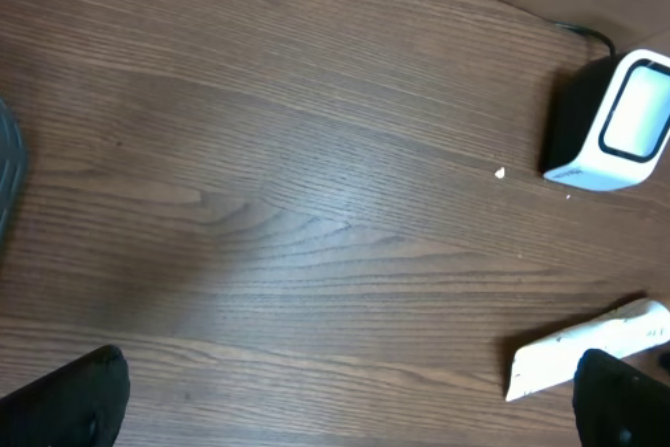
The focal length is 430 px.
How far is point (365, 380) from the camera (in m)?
0.403
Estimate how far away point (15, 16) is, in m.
0.318
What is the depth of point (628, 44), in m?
0.465
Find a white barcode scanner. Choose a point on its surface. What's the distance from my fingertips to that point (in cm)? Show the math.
Where the fingertips would meet: at (341, 371), depth ≈ 9.5 cm
White barcode scanner: at (625, 97), depth ≈ 38.0 cm
Forward = object depth − fingertip depth = 38.0 − 9.5 = 28.5 cm
Right of the fingertips ≈ 25.0 cm
Down from the fingertips ≈ -14.2 cm
Total distance = √(forward² + right² + down²) = √(28.5² + 25.0² + (-14.2)²) = 40.5 cm
